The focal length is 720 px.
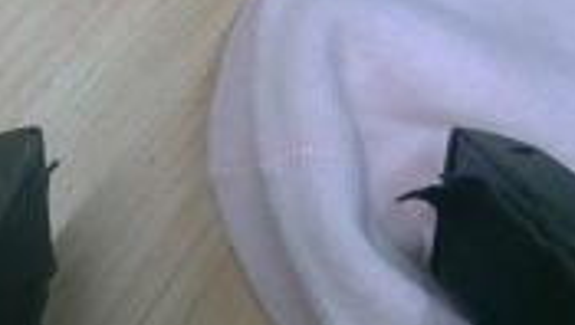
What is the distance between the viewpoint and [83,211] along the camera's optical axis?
0.350ft

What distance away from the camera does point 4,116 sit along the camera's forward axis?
0.367ft

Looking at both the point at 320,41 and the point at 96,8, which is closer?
the point at 320,41

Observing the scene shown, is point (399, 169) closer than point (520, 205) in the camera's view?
No

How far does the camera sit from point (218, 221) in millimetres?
110

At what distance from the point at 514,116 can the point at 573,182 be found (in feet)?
0.10

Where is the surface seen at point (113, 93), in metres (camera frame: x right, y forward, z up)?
(-0.029, 0.117, 0.012)

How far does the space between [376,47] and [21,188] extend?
0.05m

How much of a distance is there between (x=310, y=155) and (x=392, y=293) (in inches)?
0.72

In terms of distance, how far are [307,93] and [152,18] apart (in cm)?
4.7

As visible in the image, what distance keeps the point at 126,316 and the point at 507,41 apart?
0.07 meters

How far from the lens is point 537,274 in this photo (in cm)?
7.3

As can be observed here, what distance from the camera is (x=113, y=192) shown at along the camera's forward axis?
0.11 meters

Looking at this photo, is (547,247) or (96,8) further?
(96,8)

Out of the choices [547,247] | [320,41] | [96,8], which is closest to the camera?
[547,247]

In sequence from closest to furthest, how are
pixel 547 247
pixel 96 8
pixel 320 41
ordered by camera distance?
1. pixel 547 247
2. pixel 320 41
3. pixel 96 8

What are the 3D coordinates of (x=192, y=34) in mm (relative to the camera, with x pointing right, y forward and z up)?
(-17, 126, 23)

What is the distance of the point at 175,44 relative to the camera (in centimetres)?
12.4

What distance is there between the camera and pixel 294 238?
8.3 centimetres

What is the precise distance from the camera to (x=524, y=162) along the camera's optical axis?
0.282 ft

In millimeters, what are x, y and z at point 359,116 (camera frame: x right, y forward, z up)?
(10, 101, 6)

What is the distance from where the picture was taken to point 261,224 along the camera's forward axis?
0.09m
